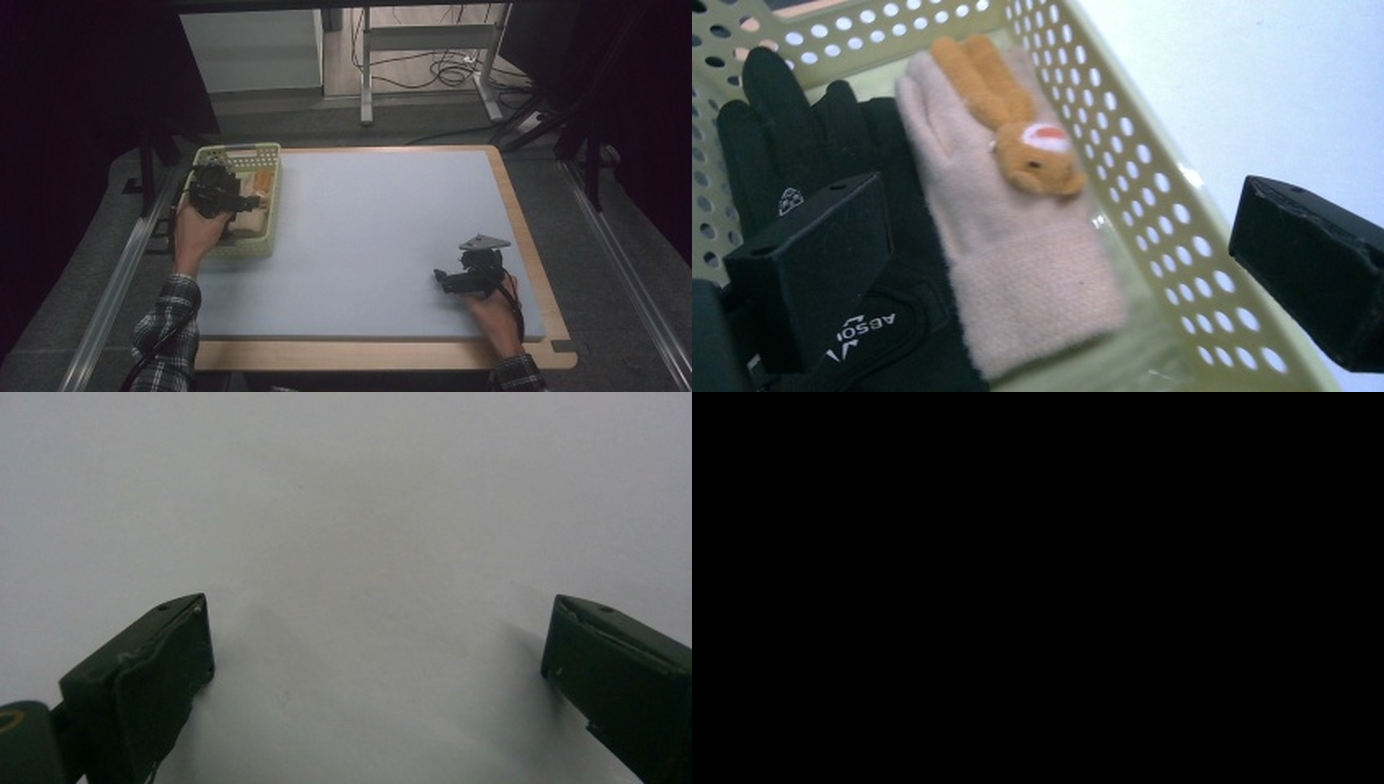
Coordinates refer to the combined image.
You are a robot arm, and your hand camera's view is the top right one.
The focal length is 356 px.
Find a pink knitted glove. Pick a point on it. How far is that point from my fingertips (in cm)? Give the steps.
Where the fingertips would meet: at (1053, 180), depth: about 10.8 cm
Pink knitted glove: at (1019, 261), depth: about 16.0 cm
Ahead = object depth - fingertip depth = 16.0 - 10.8 = 5.2 cm
Right of the fingertips: about -1.3 cm
Down from the fingertips: about 3.4 cm
Distance = sqrt(ahead^2 + right^2 + down^2) = sqrt(5.2^2 + (-1.3)^2 + 3.4^2) = 6.3 cm
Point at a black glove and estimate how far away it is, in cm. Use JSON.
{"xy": [780, 139], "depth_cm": 19.1}
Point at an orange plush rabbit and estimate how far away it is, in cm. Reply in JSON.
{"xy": [1019, 130], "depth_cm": 16.8}
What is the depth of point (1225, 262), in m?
0.132
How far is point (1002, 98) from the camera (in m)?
0.198
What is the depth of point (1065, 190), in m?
0.173
